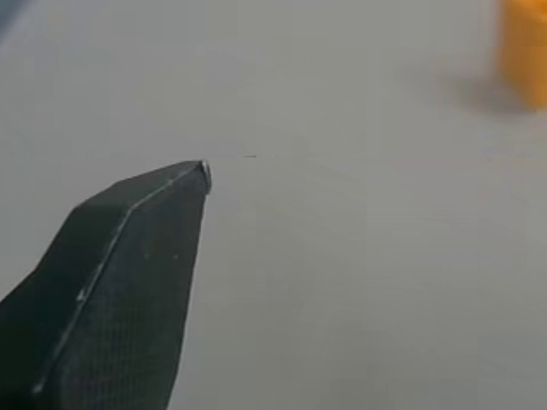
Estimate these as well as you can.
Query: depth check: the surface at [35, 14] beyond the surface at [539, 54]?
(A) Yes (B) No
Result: (A) Yes
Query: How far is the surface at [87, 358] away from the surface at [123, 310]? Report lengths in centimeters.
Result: 0.8 centimetres.
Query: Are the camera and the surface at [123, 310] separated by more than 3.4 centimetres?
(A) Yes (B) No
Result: (A) Yes
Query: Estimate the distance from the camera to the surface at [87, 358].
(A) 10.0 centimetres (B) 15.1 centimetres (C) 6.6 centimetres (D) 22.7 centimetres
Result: (C) 6.6 centimetres
